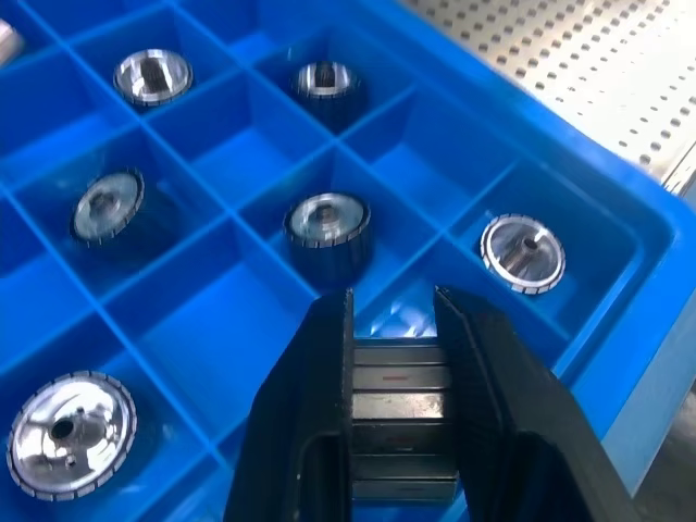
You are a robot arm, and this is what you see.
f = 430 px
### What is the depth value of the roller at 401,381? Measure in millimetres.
I'd say 81 millimetres.

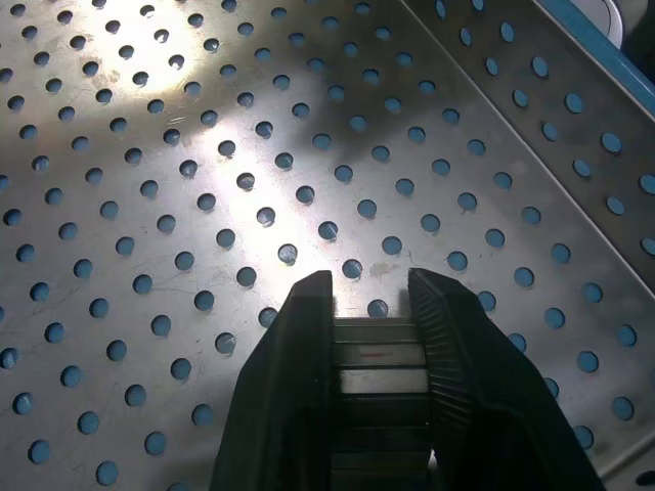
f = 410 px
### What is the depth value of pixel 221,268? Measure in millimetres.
I'd say 125 millimetres.

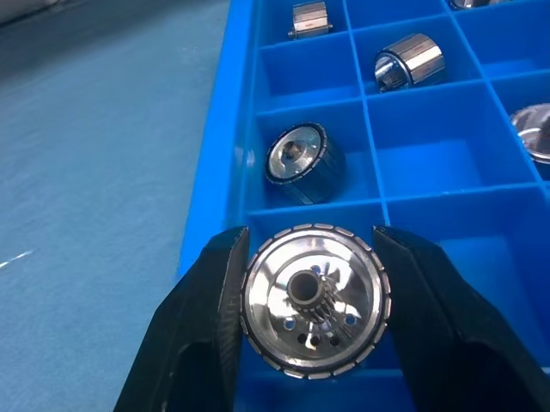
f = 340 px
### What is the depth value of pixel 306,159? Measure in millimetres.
I'd say 150 millimetres.

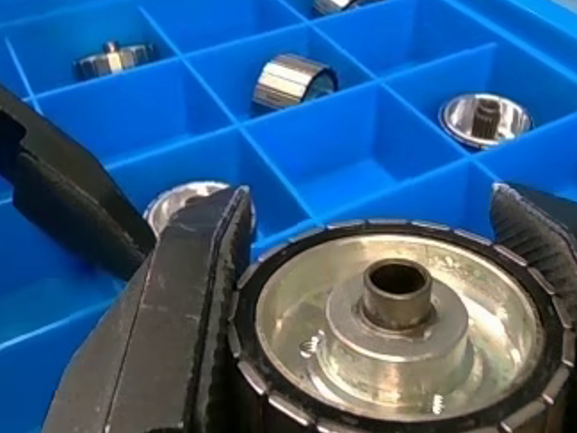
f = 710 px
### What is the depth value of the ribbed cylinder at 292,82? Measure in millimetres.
I'd say 243 millimetres.

